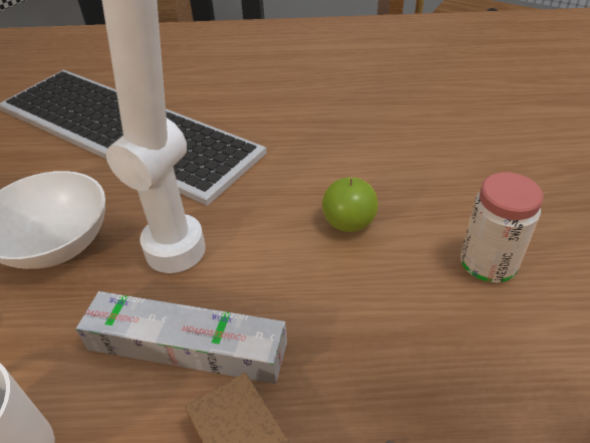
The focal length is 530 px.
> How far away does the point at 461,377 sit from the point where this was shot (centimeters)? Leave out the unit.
49.8
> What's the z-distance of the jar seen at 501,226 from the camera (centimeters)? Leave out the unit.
51.4
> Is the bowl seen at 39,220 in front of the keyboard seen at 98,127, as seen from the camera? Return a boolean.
True
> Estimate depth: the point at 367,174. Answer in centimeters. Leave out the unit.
71.7
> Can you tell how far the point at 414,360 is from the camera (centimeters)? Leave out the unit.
51.3
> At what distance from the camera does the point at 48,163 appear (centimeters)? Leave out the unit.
76.0
